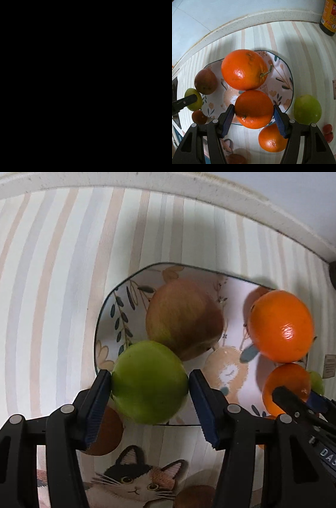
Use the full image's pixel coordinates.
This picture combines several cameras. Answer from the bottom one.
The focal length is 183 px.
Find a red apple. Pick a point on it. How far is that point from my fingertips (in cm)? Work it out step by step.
Where the fingertips would meet: at (148, 373), depth: about 13.1 cm
Red apple: at (184, 318), depth: about 12.1 cm
Forward = object depth - fingertip depth = 12.1 - 13.1 = -1.0 cm
Right of the fingertips: about 2.4 cm
Down from the fingertips: about -4.0 cm
Distance = sqrt(forward^2 + right^2 + down^2) = sqrt((-1.0)^2 + 2.4^2 + (-4.0)^2) = 4.8 cm
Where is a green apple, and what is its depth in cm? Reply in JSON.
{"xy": [149, 382], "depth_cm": 10.4}
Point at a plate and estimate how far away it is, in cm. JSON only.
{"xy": [115, 313], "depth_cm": 16.2}
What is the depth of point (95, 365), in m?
0.149
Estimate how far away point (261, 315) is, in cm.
14.8
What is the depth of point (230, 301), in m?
0.188
